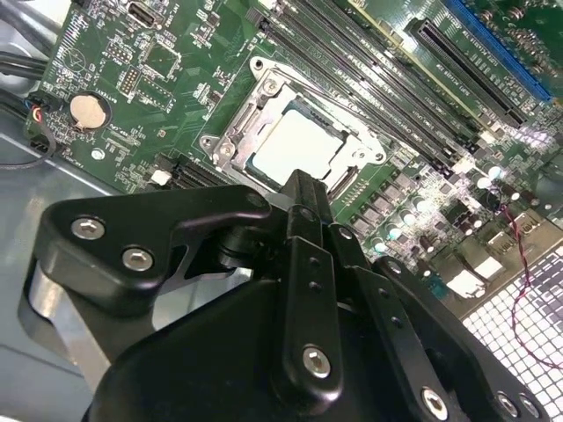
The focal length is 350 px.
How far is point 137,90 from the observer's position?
206 millimetres

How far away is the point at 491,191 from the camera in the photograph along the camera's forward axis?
0.787ft

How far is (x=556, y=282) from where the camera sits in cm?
21.0

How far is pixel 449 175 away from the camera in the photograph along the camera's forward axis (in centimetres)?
21.6

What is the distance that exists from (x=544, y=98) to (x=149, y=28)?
23.2 centimetres

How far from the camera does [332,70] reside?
0.200 meters

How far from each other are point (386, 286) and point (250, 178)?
149mm

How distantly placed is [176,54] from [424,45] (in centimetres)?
14.1

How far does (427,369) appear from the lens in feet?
0.238

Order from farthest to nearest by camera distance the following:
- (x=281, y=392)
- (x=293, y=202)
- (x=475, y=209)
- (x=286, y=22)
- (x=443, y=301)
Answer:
1. (x=443, y=301)
2. (x=475, y=209)
3. (x=286, y=22)
4. (x=293, y=202)
5. (x=281, y=392)

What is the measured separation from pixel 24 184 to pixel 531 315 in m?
0.309

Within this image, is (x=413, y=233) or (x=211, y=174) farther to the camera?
(x=413, y=233)

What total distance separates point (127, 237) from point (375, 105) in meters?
0.177

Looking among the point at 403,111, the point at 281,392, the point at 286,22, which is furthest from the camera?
the point at 403,111

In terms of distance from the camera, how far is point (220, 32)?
0.192 metres

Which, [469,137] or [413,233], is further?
[413,233]

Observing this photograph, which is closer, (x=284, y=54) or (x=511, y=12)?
(x=511, y=12)

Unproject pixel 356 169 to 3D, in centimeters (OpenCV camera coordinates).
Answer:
(5.0, -2.6, 22.7)

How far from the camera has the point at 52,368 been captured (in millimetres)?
133

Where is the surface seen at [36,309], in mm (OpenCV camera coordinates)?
(-53, 22, 74)

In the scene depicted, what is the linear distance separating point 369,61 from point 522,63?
83mm

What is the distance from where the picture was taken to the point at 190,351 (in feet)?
0.202

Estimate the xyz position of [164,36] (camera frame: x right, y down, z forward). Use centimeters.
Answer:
(-6.5, -9.6, 19.2)
